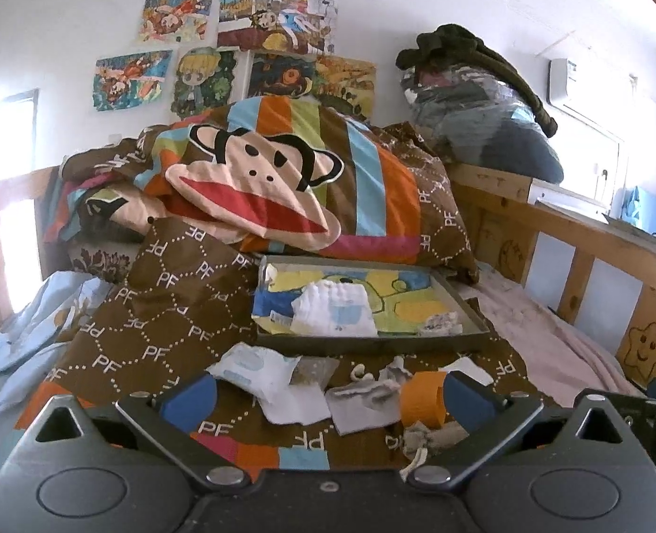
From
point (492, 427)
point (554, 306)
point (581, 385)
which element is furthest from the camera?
point (554, 306)

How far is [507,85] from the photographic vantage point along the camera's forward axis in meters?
1.17

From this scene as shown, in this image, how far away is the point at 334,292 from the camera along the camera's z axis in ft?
1.90

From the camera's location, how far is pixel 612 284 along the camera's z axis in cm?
55.2

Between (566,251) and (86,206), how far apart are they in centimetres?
106.8

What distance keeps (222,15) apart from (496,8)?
144.3 cm

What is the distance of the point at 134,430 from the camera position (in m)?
0.07

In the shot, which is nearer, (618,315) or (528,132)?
(618,315)

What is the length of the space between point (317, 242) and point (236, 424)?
0.44m

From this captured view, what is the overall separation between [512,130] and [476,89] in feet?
0.74

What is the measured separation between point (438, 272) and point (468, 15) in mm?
1561

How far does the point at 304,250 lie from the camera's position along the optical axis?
28.61 inches

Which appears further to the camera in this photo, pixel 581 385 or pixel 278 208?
pixel 278 208

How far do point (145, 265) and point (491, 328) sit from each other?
638 mm

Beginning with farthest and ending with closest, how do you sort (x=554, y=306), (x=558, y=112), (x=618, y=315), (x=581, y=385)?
(x=558, y=112), (x=554, y=306), (x=618, y=315), (x=581, y=385)

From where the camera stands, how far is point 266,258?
701 mm

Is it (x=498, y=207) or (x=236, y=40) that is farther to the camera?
(x=236, y=40)

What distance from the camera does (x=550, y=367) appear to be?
465mm

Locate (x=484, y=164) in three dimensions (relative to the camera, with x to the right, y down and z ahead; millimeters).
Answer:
(581, -388, 1172)

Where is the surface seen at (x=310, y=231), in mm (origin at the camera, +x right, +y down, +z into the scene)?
(-35, -73, 716)

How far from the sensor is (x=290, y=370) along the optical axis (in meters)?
0.41

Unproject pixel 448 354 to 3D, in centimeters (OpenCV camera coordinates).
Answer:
(19.1, 13.7, 51.3)

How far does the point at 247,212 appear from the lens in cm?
68.2
